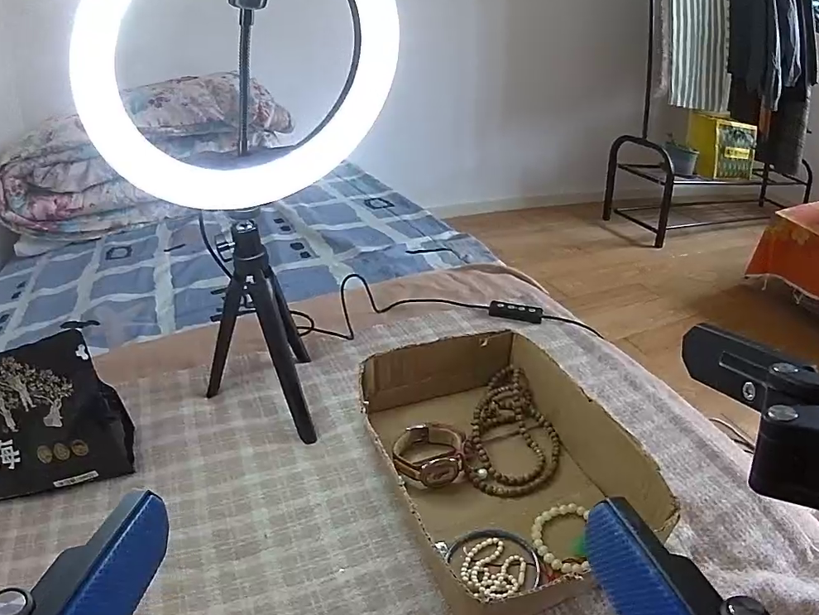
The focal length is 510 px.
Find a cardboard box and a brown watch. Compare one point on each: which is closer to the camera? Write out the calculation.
Cardboard box: at (436, 381), depth ≈ 49.4 cm
Brown watch: at (436, 471), depth ≈ 39.5 cm
Comparison: 39.5 < 49.4
Answer: brown watch
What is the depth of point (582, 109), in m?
1.889
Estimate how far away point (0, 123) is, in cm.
103.1
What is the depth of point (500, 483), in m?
0.403
